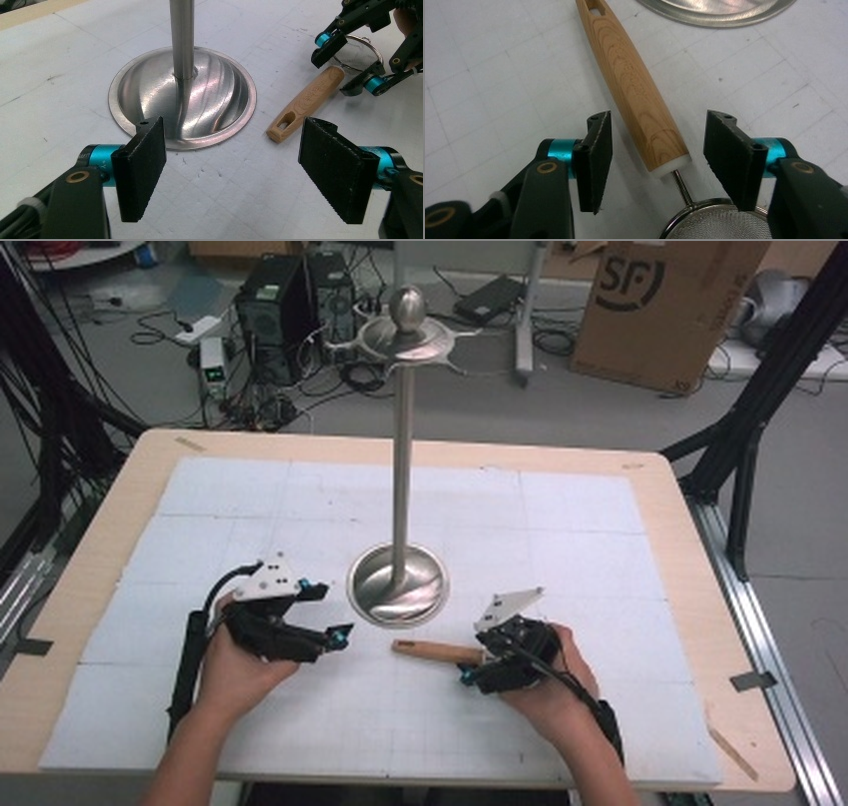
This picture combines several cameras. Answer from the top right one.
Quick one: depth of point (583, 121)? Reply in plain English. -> Depth: 120 millimetres.
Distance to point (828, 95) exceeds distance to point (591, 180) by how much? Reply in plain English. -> The gap is 60 millimetres.
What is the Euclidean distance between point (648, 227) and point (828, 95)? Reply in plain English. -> My estimate is 127 millimetres.
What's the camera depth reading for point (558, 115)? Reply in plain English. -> It's roughly 121 millimetres from the lens.
